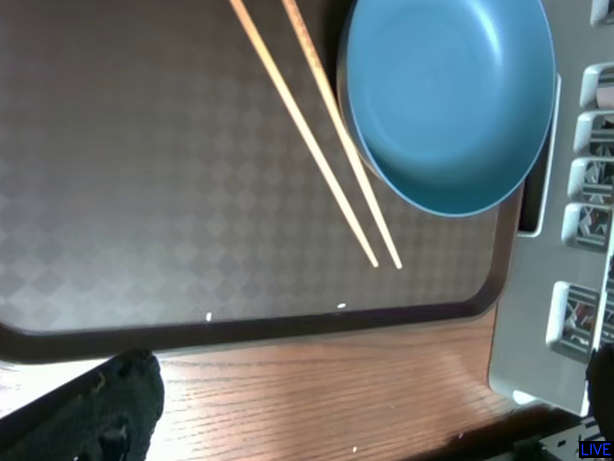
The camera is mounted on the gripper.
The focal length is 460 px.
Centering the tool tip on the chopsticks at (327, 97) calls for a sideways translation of 3 centimeters to the left.
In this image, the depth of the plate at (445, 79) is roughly 38 centimeters.
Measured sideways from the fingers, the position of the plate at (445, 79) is 6 centimeters to the right.
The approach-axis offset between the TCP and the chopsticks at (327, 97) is 26 centimeters.
